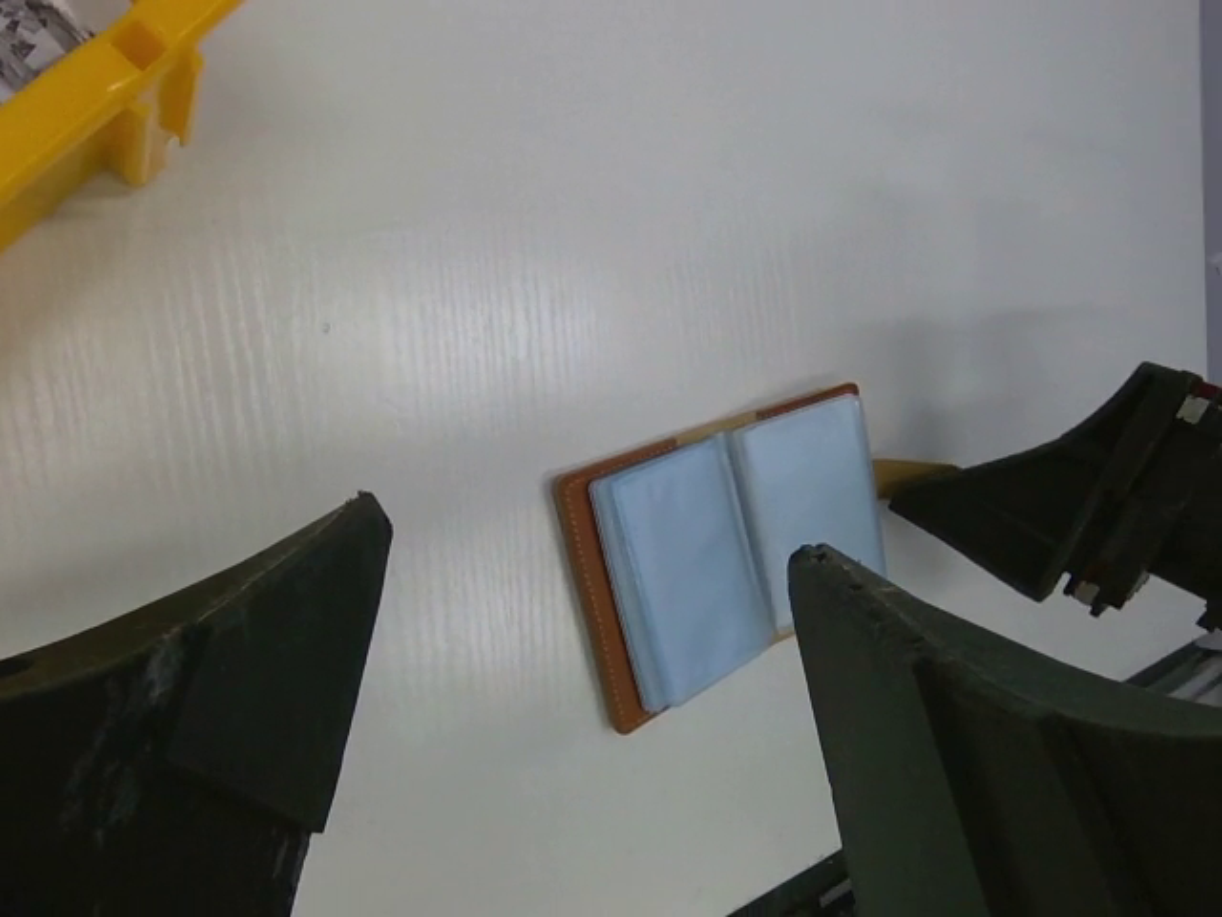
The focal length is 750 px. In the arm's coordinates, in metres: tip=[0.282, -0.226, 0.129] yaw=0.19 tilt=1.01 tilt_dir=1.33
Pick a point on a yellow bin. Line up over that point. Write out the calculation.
Yellow bin: pixel (107, 109)
Where the gripper would land: (406, 527)
Error right in the picture: about -0.079 m
Error up in the picture: about 0.086 m
Picture right, in the arm's axes = (cos(yaw), sin(yaw)) = (cos(0.19), sin(0.19)) = (0.982, 0.189)
Picture up, in the arm's axes = (-sin(yaw), cos(yaw)) = (-0.189, 0.982)
Move = error right * picture right + error up * picture up = -0.079 * (0.982, 0.189) + 0.086 * (-0.189, 0.982) = (-0.094, 0.070) m
Target = tip + move = (0.282, -0.226) + (-0.094, 0.070) = (0.188, -0.156) m
Distance to move = sqrt((-0.094)^2 + 0.070^2) = 0.117 m
Already lined up (within 0.02 m)? 0.117 >= 0.02, so no
